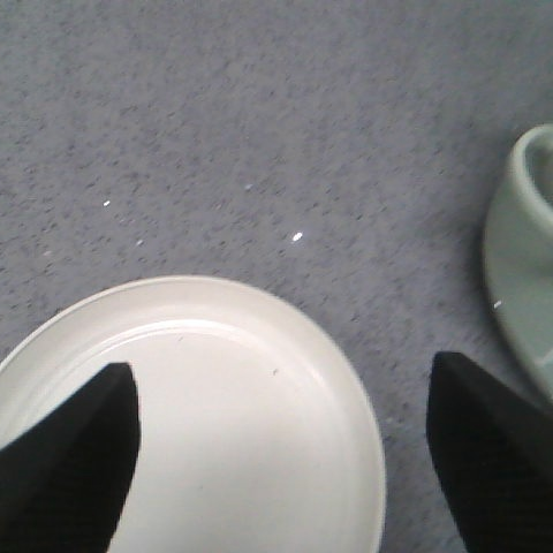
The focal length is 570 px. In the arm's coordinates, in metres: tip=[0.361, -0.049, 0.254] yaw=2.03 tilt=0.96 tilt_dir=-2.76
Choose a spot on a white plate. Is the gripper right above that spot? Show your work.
White plate: at (216, 462)
Where the gripper would land: (228, 526)
Gap right in the picture ≈ -0.007 m
Gap up in the picture ≈ 0.028 m
Picture right, in the arm's axes = (cos(yaw), sin(yaw)) = (cos(2.03), sin(2.03)) = (-0.443, 0.896)
Picture up, in the arm's axes = (-sin(yaw), cos(yaw)) = (-0.896, -0.443)
Move = gap right × picture right + gap up × picture up = -0.007 × (-0.443, 0.896) + 0.028 × (-0.896, -0.443) = (-0.022, -0.019) m
New position = tip + move = (0.361, -0.049) + (-0.022, -0.019) = (0.339, -0.068) m
Length of the move = √((-0.022)² + (-0.019)²) = 0.029 m
Lined up (within 0.02 m)? 0.029 ≥ 0.02, so no
